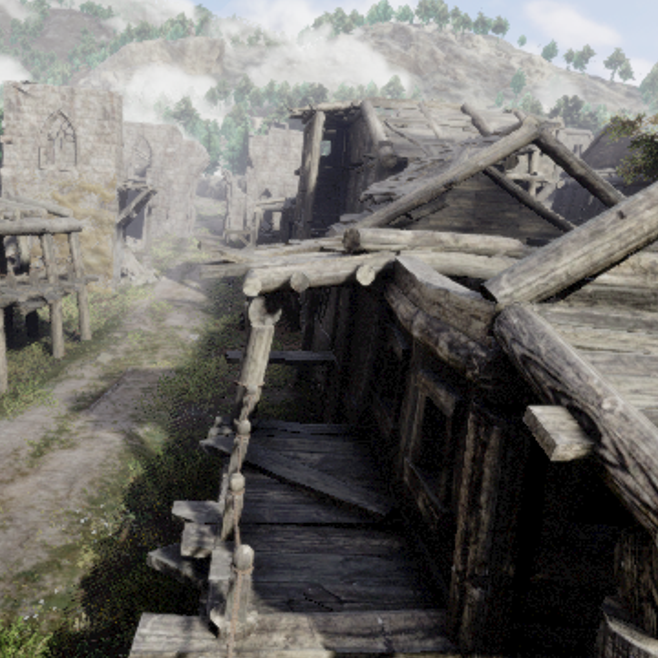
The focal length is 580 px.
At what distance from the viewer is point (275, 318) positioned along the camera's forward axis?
9.94 m

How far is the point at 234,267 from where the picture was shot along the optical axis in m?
10.3

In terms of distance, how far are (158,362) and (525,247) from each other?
12942 mm

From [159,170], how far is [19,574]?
50491mm

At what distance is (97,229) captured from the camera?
31516 mm

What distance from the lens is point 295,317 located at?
27879 millimetres

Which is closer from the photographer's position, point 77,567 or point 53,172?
point 77,567

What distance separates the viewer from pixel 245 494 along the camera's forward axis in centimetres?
801

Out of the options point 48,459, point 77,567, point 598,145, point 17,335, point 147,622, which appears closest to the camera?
point 147,622

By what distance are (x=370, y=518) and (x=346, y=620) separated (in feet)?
6.16

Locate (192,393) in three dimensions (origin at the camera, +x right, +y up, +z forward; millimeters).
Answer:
(-4252, -1937, 17916)

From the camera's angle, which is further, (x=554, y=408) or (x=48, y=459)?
(x=48, y=459)

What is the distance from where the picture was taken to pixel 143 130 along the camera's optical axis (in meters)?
53.0

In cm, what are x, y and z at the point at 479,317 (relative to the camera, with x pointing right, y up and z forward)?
(143, 14, 583)

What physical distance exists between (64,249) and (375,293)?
26.4 metres

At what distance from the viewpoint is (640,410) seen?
14.2 ft

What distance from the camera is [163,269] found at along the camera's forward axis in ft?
134

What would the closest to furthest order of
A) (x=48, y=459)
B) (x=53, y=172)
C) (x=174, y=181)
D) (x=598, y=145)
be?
(x=48, y=459)
(x=53, y=172)
(x=598, y=145)
(x=174, y=181)

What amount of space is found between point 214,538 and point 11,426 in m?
9.46

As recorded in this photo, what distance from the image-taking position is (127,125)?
5273 cm

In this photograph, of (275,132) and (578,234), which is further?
(275,132)

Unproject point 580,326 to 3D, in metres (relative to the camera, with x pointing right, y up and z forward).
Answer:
(2.18, 0.05, 5.38)

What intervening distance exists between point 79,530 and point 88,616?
2.28 m
